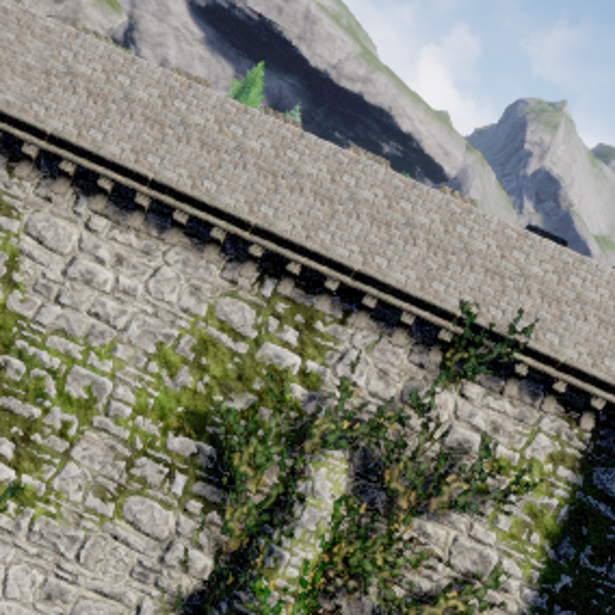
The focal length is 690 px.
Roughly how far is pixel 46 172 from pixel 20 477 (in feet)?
23.6

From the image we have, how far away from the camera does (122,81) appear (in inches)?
655

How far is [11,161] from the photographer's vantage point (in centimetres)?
1734

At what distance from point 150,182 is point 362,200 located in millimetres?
5125

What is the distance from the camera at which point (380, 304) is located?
17.2 m

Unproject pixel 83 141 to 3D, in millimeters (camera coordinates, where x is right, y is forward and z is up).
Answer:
(-5356, 16759, 4106)

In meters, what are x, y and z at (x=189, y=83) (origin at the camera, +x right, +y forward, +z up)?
(-2.87, 16.59, 5.57)

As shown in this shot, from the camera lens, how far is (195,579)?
17.6m

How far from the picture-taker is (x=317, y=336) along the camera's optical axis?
17.3 metres

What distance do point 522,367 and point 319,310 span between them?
5.08 metres

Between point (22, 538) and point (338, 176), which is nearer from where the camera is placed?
point (338, 176)

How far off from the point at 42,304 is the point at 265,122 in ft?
22.7

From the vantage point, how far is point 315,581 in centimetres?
1704

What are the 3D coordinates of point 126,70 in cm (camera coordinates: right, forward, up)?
(-440, 1664, 589)

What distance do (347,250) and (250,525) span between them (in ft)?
22.0

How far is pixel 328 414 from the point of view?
667 inches

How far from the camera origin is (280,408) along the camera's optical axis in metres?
17.1

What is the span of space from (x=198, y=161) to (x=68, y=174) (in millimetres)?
3153

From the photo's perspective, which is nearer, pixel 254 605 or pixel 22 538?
pixel 254 605

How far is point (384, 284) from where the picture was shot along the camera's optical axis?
54.5 feet
